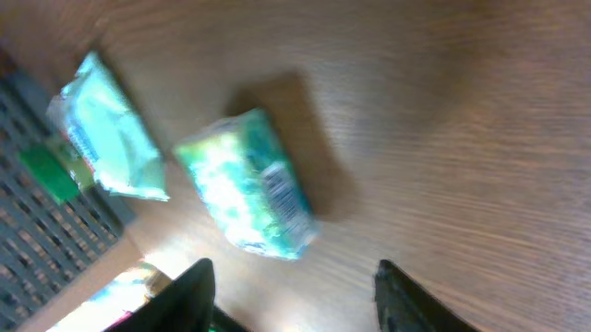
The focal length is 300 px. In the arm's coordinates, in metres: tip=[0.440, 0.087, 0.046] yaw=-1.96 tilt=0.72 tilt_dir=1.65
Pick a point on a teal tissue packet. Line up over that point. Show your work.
Teal tissue packet: at (233, 158)
Going straight down, the gripper lands at: (371, 180)
Gap right in the image ≈ -0.054 m
Gap up in the image ≈ 0.004 m
Image right, in the arm's axes = (cos(yaw), sin(yaw)) = (cos(-1.96), sin(-1.96)) = (-0.379, -0.925)
Image up, in the arm's axes = (-sin(yaw), cos(yaw)) = (0.925, -0.379)
Move = gap right × image right + gap up × image up = -0.054 × (-0.379, -0.925) + 0.004 × (0.925, -0.379) = (0.024, 0.048) m
Target = tip + move = (0.440, 0.087) + (0.024, 0.048) = (0.464, 0.135) m
Length of the move = √(0.024² + 0.048²) = 0.054 m
Lined up already (within 0.02 m)? 0.054 ≥ 0.02, so no
